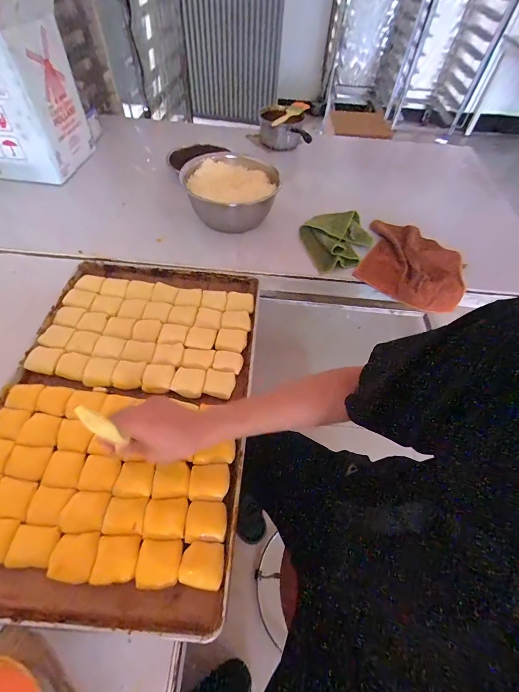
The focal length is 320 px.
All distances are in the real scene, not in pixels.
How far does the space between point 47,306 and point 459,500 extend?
866mm

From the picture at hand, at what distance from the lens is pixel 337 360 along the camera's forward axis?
4.892 feet

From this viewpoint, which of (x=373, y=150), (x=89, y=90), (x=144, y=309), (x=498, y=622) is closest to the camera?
(x=498, y=622)

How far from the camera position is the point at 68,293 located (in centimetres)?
65.2

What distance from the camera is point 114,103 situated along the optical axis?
180.0 cm

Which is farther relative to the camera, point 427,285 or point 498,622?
point 427,285

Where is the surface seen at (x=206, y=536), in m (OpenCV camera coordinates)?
(-0.069, 0.249, 0.420)

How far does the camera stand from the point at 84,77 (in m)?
1.670

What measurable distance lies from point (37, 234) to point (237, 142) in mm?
801

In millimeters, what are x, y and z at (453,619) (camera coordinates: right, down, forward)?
(245, 345, 406)

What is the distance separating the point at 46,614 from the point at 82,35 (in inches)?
87.02

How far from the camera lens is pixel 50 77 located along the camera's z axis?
32.21 inches

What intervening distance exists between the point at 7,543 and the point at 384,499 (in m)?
0.526

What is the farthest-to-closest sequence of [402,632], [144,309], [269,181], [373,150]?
[373,150] > [269,181] > [144,309] > [402,632]

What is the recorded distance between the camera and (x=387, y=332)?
1420 millimetres

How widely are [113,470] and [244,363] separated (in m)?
0.265

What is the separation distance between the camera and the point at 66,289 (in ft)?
2.203

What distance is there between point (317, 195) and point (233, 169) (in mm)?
680

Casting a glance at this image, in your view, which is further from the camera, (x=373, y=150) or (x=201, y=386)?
(x=373, y=150)

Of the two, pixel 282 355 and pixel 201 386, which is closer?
pixel 201 386

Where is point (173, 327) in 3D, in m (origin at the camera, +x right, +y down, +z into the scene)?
(-0.164, -0.035, 0.618)

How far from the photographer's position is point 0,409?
514 mm

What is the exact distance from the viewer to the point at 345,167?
1.330 metres
